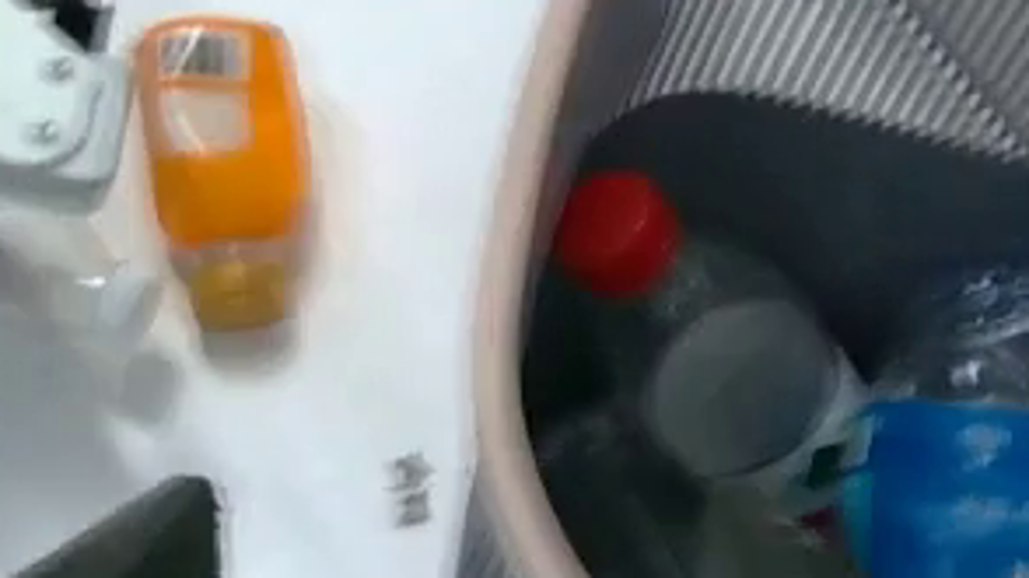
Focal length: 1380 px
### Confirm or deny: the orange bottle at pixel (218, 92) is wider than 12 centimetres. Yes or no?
No

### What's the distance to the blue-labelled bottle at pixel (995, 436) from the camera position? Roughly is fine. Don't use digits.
Forty centimetres

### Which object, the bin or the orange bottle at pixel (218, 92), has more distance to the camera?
The orange bottle

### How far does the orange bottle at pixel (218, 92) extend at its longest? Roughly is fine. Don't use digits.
Twelve centimetres

